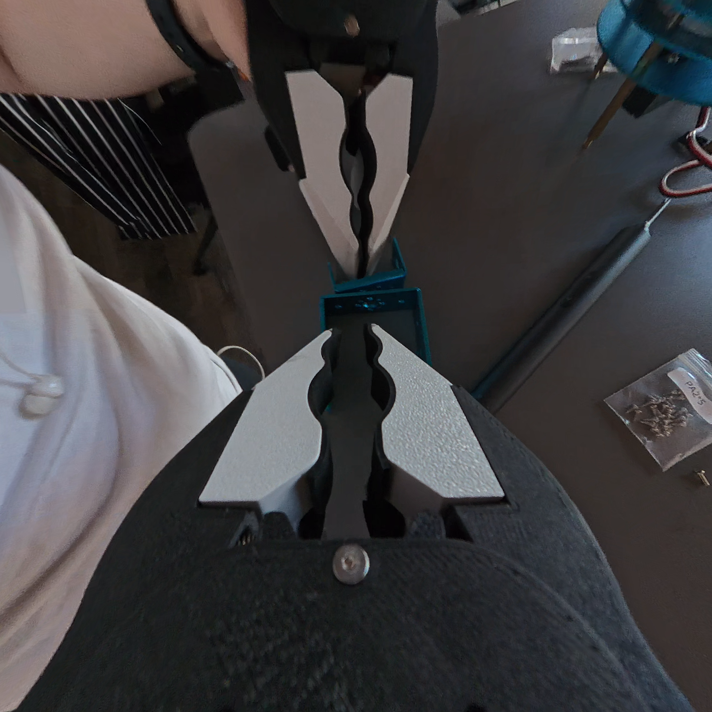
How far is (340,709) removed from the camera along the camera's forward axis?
0.04 metres

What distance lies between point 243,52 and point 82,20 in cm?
13.8

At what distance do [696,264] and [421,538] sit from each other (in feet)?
0.81

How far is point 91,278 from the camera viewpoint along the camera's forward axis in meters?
0.21

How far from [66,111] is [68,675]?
3.952 ft

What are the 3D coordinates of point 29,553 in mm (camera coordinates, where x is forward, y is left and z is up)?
(141, 154, -93)

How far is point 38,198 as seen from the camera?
1.74 meters

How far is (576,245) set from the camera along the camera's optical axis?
0.627ft

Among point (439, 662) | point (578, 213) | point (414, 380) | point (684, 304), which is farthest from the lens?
point (578, 213)

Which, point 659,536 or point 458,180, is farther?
point 458,180

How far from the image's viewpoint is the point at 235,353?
1361 millimetres

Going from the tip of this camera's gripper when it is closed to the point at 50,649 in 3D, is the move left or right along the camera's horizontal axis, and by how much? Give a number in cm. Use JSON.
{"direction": "left", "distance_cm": 15.7}

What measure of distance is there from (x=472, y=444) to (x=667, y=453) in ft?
0.50

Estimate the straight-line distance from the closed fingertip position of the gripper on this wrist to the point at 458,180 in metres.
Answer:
0.15

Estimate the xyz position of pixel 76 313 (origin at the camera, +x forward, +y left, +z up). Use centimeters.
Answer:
(17.7, 16.5, 2.5)

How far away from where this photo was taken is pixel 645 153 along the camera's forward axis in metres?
0.21

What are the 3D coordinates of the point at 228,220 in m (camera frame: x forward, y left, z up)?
(0.218, 0.093, 0.099)

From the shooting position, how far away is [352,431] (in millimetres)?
169

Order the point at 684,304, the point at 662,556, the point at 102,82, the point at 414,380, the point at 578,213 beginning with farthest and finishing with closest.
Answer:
the point at 102,82
the point at 578,213
the point at 684,304
the point at 662,556
the point at 414,380

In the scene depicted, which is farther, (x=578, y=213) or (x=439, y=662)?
(x=578, y=213)

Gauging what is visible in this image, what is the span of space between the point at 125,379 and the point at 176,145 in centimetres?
102.6

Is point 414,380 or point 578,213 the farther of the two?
point 578,213

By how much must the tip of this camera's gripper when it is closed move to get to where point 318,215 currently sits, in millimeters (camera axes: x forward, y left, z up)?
(8, 18, 63)

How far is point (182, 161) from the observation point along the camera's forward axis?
0.91 m

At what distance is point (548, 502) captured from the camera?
0.06 metres

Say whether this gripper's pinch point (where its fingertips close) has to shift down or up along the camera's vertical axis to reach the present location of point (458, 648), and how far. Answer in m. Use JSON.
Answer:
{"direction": "down", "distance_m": 0.054}
